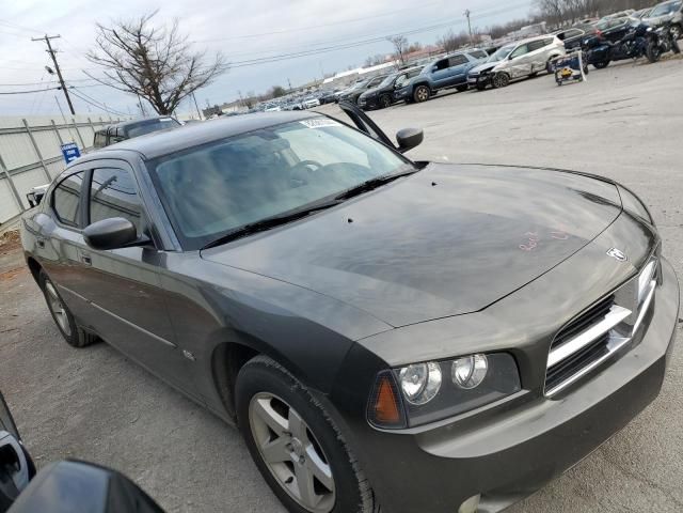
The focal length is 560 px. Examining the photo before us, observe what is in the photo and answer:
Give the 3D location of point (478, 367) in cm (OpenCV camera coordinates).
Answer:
(43, 35, 175)

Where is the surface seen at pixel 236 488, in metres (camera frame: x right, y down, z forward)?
(-0.50, 1.11, 2.67)

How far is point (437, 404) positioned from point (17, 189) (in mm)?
16665

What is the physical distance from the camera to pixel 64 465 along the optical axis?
122cm

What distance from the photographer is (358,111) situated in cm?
461

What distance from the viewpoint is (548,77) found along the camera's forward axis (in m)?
24.0

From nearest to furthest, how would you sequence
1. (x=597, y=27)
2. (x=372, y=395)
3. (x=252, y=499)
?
(x=372, y=395) < (x=252, y=499) < (x=597, y=27)

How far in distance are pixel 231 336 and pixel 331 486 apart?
0.70m

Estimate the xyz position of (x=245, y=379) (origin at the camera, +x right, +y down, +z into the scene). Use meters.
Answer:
(-0.39, 0.50, 2.26)

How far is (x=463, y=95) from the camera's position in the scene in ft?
82.7

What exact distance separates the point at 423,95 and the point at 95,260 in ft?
87.0

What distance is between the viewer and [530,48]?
24.5 meters

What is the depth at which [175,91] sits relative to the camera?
35562 millimetres

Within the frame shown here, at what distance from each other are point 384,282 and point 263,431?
881 mm

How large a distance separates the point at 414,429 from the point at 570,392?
1.86 ft

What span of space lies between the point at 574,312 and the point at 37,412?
374 centimetres

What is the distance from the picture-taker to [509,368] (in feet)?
5.82

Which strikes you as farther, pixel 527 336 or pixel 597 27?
pixel 597 27

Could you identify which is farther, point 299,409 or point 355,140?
point 355,140

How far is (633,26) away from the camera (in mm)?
21000

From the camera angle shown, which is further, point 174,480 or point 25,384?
point 25,384

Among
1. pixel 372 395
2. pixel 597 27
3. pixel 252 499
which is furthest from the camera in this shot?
pixel 597 27

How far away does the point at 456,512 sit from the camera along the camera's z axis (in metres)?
1.74
